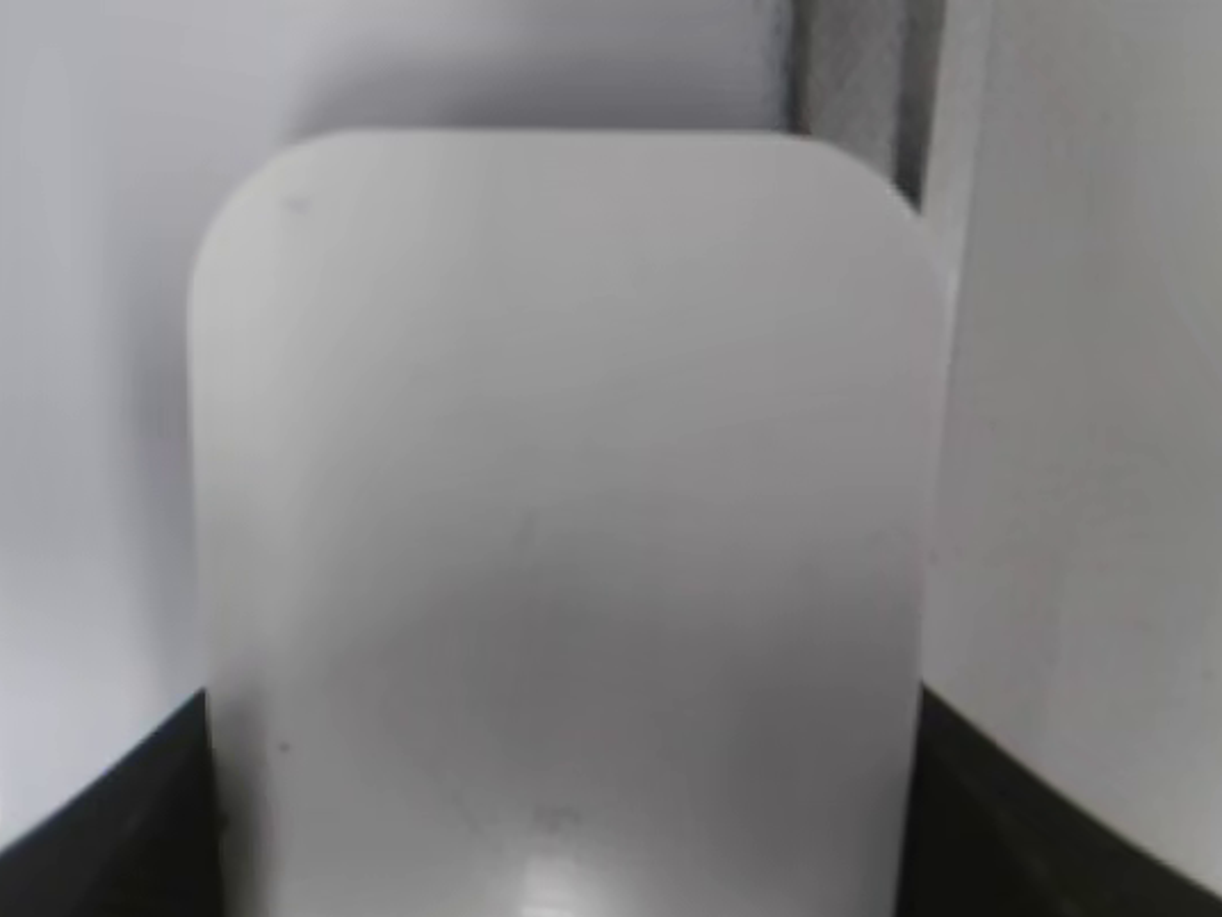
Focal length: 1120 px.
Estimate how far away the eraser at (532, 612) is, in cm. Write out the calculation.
Physical size ~ 6.0 cm
Edge pixels: (208, 612), (919, 612)
Apparent size = 919 - 208 = 711 px
Depth = focal length * physical size / apparent size = 1120 * 6.0 / 711 = 9.5 cm
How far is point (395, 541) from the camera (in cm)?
9.3
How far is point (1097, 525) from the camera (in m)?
0.131
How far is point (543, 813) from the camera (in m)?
0.098
